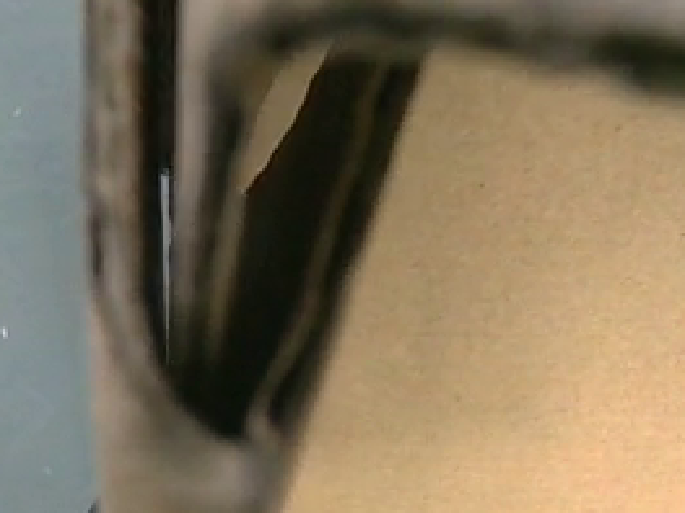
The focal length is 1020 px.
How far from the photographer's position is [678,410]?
0.538 ft

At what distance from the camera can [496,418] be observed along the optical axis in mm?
161

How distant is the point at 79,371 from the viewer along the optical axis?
0.20 metres

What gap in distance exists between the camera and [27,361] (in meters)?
0.20
